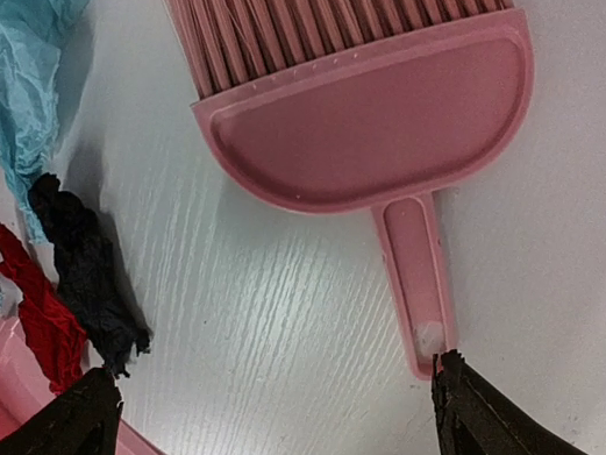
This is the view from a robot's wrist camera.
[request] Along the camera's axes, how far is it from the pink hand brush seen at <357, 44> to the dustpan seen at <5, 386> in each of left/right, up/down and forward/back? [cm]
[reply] left: 21.9 / down: 18.7 / forward: 8.9
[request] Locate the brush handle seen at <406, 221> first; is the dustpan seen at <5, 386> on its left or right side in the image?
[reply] left
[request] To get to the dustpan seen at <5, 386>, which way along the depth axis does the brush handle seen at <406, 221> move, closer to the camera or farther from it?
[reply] farther
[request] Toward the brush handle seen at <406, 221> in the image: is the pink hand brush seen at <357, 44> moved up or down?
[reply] down
